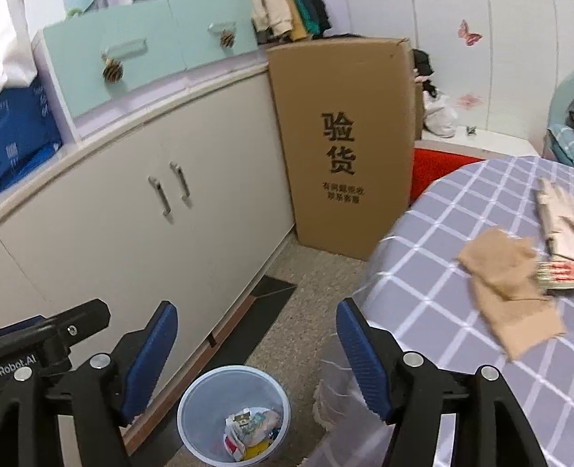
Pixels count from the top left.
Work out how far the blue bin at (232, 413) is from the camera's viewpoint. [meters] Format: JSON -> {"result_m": 0.69}
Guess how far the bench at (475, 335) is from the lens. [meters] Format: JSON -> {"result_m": 0.14}
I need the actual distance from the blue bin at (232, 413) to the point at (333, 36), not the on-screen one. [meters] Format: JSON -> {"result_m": 1.54}
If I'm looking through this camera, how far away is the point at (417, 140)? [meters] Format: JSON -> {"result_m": 1.11}
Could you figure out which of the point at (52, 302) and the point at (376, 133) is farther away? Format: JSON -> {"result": "point at (376, 133)"}
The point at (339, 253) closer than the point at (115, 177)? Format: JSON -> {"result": false}
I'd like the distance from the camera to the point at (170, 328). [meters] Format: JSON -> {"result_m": 0.10}
